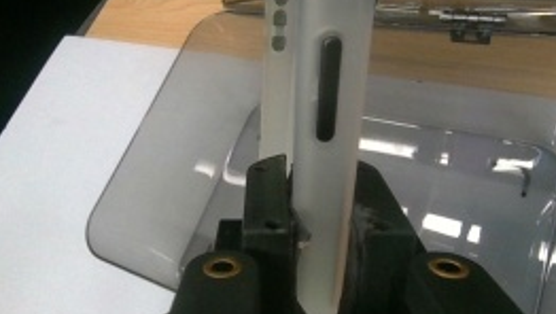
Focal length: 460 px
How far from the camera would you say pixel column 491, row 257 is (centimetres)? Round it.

around 27 centimetres

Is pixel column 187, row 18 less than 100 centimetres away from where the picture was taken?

yep

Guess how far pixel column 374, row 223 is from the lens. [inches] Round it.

around 3 inches

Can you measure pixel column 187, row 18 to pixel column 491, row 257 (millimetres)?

around 371 millimetres

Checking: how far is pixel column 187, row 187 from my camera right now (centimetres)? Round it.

around 33 centimetres

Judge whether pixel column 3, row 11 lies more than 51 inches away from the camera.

nope

